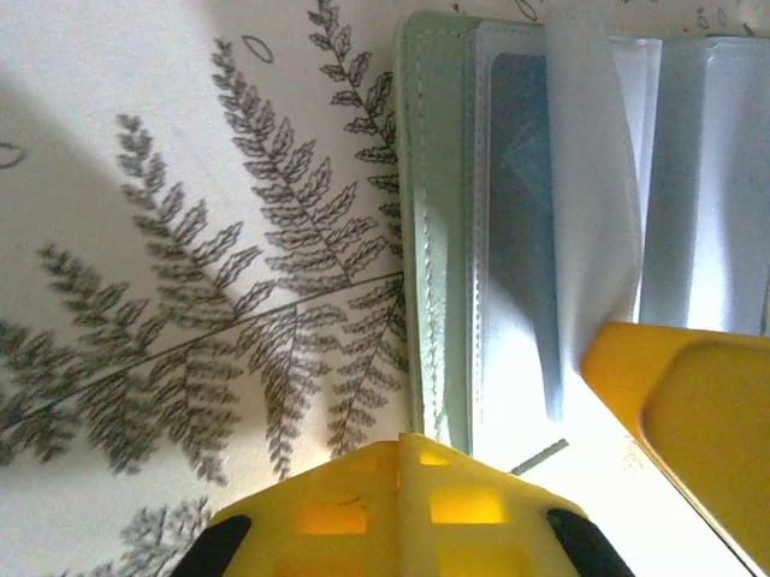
Figure out the distance from the fingertips to the card holder at pixel (424, 241).
=> 4.4 cm.
